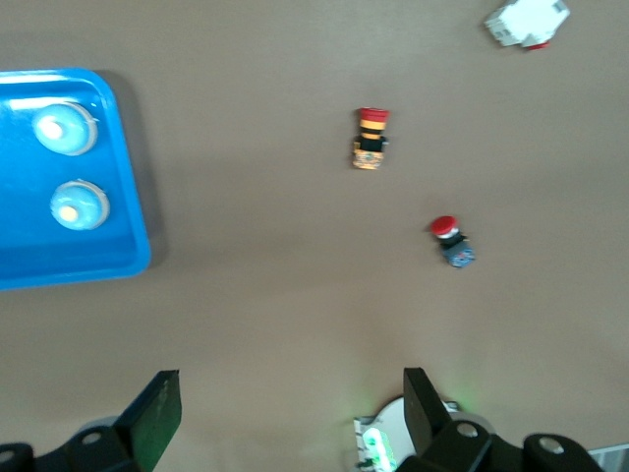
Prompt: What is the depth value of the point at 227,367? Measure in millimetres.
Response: about 626 millimeters

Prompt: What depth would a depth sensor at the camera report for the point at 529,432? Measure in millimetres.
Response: about 754 millimeters

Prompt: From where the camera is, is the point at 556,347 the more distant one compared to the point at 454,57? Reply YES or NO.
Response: YES

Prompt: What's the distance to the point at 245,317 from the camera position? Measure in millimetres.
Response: about 597 millimeters

